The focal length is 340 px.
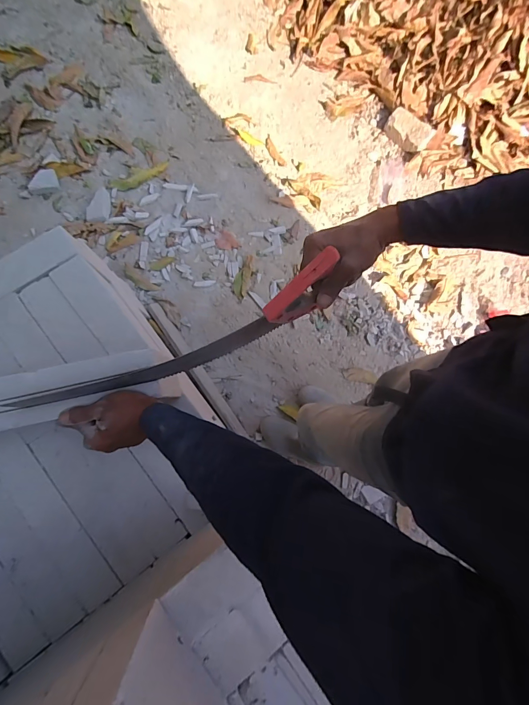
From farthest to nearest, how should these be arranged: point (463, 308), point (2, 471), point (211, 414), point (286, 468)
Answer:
point (463, 308), point (211, 414), point (2, 471), point (286, 468)

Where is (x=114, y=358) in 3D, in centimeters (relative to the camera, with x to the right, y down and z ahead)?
(-21.9, 0.9, 49.4)

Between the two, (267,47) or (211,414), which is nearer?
(211,414)

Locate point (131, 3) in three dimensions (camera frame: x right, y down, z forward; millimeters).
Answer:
(-623, -1629, 1577)

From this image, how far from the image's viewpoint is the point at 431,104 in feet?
4.703

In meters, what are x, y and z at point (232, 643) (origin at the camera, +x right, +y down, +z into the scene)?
(-0.042, 0.375, 0.446)

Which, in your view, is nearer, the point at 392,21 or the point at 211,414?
the point at 211,414

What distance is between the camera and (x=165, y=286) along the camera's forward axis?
1.270 m

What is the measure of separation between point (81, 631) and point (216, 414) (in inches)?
27.96

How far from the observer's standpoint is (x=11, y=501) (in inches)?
25.59

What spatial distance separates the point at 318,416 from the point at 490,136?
1.442 metres

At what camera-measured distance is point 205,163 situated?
1407 millimetres

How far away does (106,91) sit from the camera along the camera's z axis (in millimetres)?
1457

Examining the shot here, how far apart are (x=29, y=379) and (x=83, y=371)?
0.257 feet

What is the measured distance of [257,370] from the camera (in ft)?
4.231

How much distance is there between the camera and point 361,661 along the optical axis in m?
0.217

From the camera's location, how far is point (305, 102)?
1.504 meters

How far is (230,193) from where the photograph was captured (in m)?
1.390

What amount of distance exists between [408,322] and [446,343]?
0.552 ft

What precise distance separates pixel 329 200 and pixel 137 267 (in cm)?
82.7

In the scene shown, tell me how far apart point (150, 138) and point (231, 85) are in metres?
0.437

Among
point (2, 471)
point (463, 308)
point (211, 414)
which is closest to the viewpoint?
point (2, 471)

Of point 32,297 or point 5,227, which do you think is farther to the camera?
point 5,227
